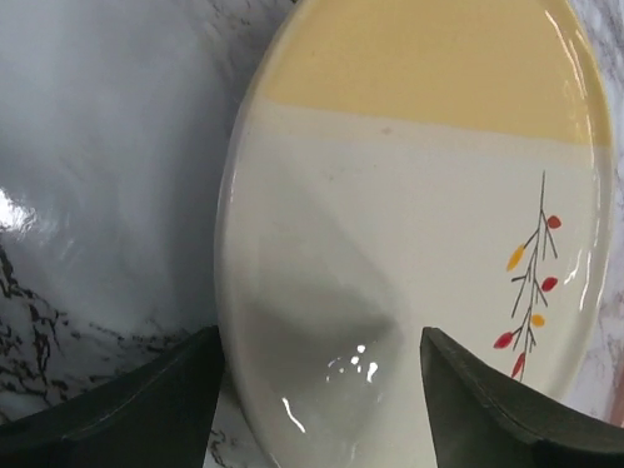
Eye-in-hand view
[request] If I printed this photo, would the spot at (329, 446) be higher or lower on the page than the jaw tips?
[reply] lower
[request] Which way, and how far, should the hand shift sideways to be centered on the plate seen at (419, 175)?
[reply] right by 3.1 centimetres
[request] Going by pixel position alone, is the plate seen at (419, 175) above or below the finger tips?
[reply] above
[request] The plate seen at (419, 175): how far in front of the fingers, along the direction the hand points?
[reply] about 4.3 centimetres
